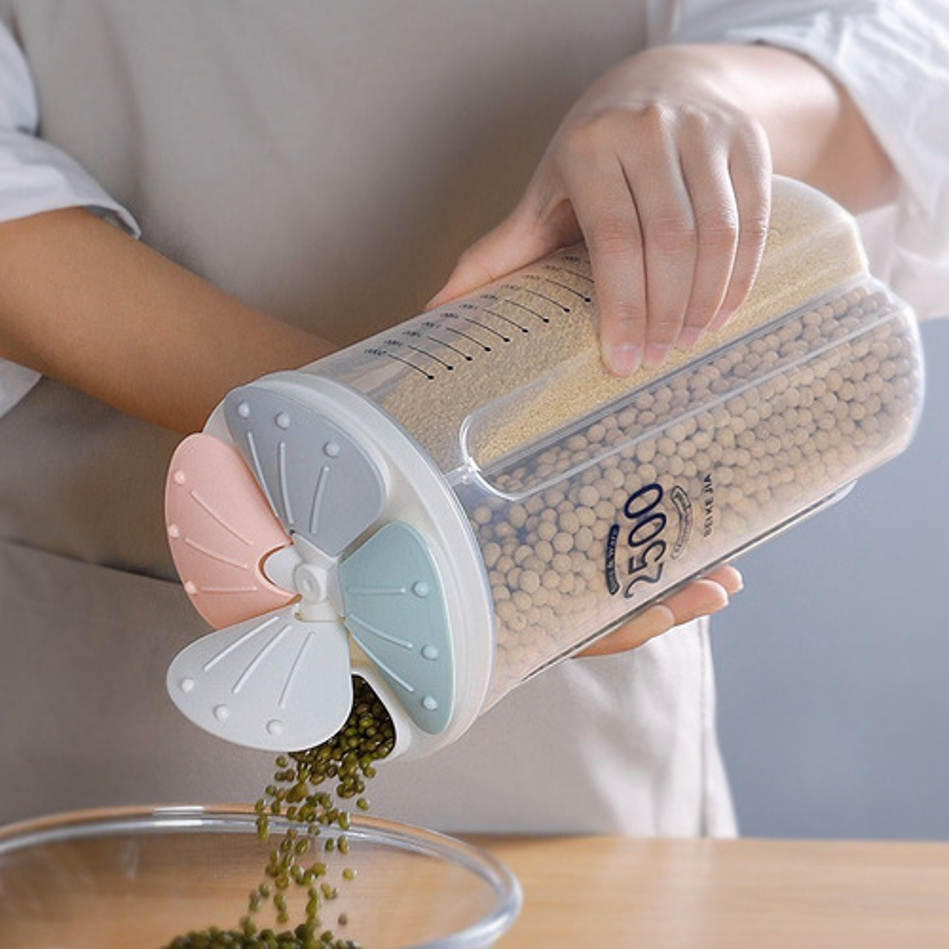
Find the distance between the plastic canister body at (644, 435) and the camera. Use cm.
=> It's 86.5 cm away.
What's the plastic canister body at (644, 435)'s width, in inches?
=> Around 4.9 in across.
